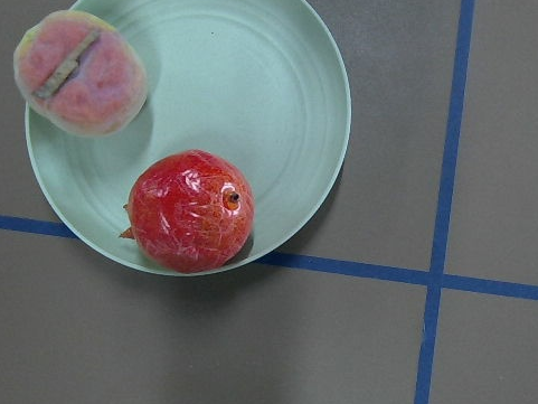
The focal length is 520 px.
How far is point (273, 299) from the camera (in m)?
0.383
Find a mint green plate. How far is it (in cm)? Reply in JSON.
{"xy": [248, 86], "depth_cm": 39.1}
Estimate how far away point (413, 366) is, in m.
0.377
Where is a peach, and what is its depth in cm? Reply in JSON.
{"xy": [79, 73], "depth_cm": 32.3}
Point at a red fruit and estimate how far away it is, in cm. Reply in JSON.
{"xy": [191, 204], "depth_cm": 31.2}
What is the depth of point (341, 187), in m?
0.388
